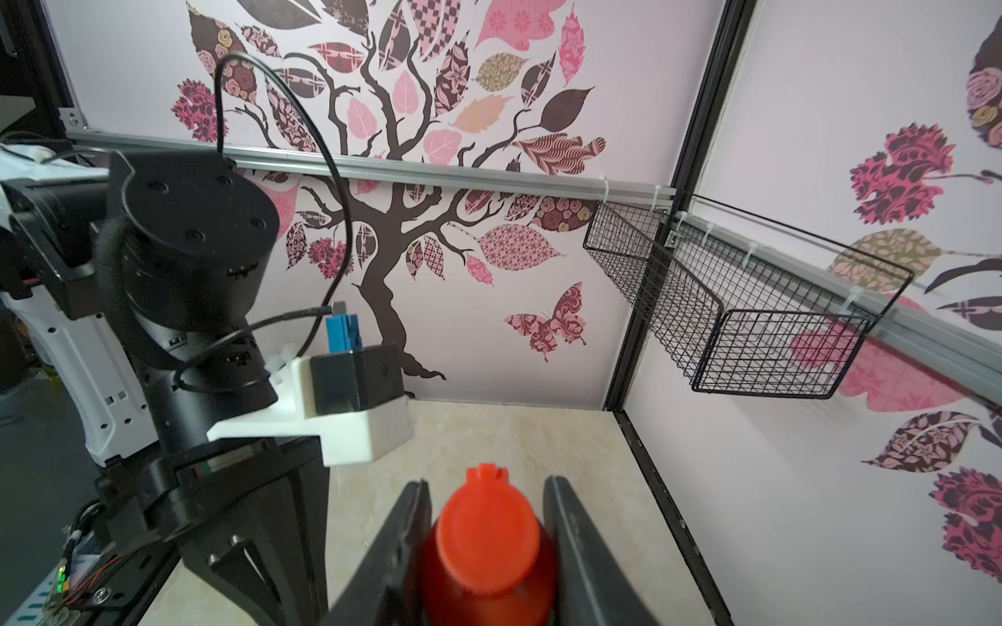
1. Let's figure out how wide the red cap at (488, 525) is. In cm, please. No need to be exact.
Something like 2 cm.
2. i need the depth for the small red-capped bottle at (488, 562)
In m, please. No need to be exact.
I'd say 0.07 m.
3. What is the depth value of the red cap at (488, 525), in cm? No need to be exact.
Somewhere near 8 cm.
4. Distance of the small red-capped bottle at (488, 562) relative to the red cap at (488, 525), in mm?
Looks like 7 mm.
